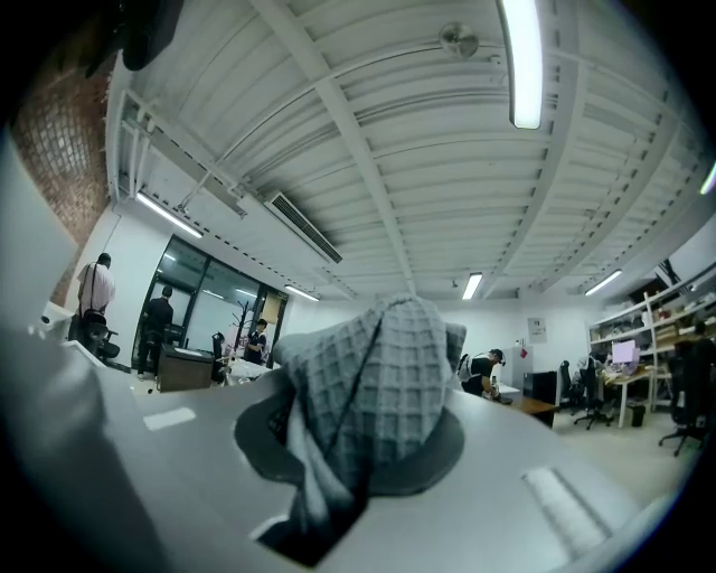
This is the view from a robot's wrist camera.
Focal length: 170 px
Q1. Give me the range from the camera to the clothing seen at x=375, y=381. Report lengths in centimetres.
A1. 6.6 centimetres.

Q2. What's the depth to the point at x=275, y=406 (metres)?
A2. 0.066 metres.

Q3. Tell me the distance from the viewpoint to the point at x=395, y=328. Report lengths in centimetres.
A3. 7.5 centimetres.

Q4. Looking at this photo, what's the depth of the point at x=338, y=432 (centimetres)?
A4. 6.3 centimetres.

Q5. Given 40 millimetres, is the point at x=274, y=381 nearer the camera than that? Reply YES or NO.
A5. NO.

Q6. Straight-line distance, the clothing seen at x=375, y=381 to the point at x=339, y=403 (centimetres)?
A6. 2.0 centimetres.

